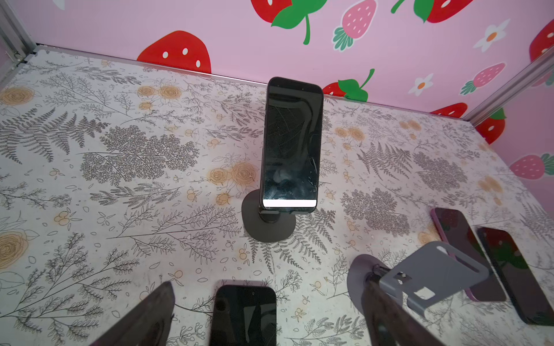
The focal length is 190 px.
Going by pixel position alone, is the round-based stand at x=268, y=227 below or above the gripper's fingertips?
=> above
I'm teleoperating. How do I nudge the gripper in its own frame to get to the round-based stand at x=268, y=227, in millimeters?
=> 3 millimeters to the left; 93 millimeters down; 154 millimeters forward
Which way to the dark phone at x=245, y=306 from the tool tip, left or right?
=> left
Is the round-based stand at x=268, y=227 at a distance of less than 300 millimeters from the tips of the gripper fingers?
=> yes
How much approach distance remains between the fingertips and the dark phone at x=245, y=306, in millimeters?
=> roughly 72 millimeters
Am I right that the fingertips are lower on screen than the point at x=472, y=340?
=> no
